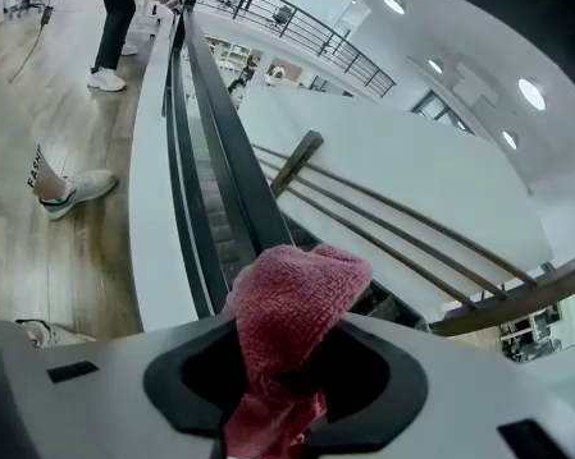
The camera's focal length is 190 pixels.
**How far does point x=359, y=246 lie from the point of view of this shot? In meters, please. Format: JSON**
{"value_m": 1.72}

**Depth estimate for point x=348, y=83, please. In meters, please. Format: JSON**
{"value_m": 5.32}

**How far is point x=314, y=36 away from point x=432, y=116? In meters, please. Format: JSON**
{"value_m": 5.20}

**Give an estimate of the distance between point x=359, y=246 and point x=348, y=83. In meters, please. Format: JSON**
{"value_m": 6.32}

**Could you estimate how far point x=245, y=106 is from the camera? In meters, please. Format: JSON**
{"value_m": 3.26}

**Tell me if point x=402, y=221 is nearer to the camera than 1 m. Format: JSON**
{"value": false}

